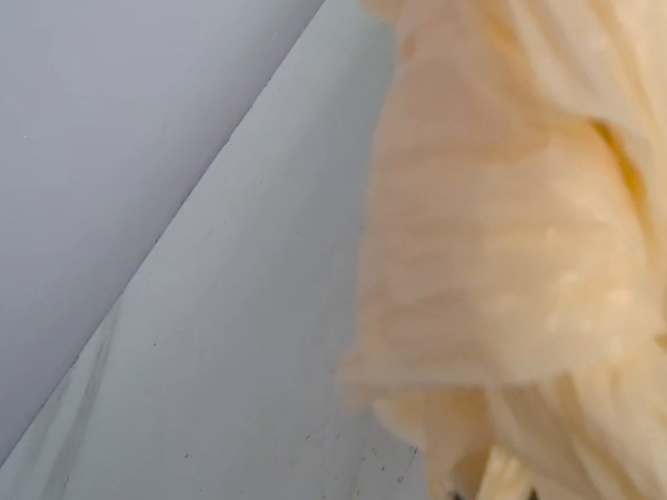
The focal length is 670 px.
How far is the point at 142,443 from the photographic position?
0.503 meters

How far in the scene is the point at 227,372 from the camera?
18.85 inches

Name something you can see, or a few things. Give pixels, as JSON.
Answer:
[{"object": "knot", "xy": [524, 192]}]

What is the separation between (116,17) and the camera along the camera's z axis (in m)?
0.486

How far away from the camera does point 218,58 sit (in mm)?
541

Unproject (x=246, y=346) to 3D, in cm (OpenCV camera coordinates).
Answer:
(-5.0, 5.4, 47.8)

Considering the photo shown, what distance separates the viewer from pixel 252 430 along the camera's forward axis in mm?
454

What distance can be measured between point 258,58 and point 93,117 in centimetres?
12.5

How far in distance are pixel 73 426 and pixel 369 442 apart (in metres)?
0.240

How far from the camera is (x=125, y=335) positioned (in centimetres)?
54.6

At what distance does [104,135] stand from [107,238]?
3.05 inches

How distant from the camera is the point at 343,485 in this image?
405 mm

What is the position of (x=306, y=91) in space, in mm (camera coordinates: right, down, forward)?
(-18, -114, 522)

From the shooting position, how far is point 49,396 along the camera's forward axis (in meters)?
0.601
